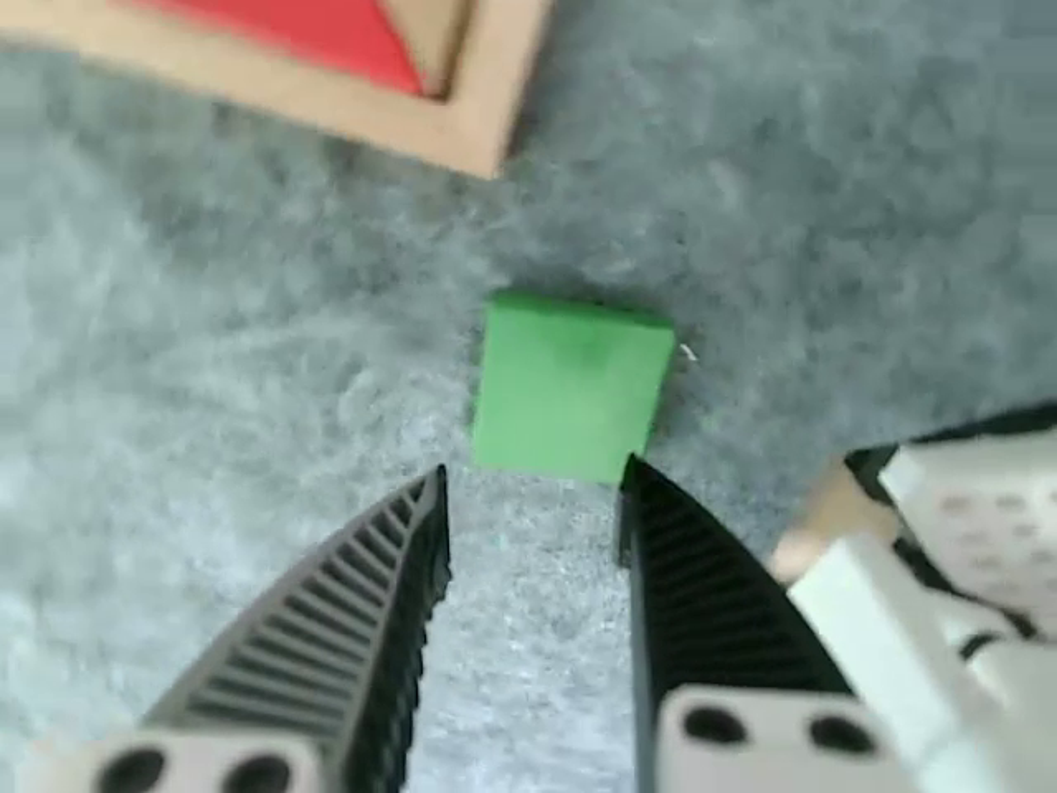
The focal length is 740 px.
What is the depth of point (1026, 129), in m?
0.136
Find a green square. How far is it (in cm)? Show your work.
Pixel: (572, 385)
Endpoints: (483, 377), (656, 402)
Size in the image = sqrt((656 - 483)^2 + (402 - 377)^2) = 175 px
Real size ≈ 3.5 cm
Depth = focal length * real size / size in the image = 740 * 3.5 / 175 = 14.8 cm
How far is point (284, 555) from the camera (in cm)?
17.6
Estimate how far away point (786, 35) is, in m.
0.129
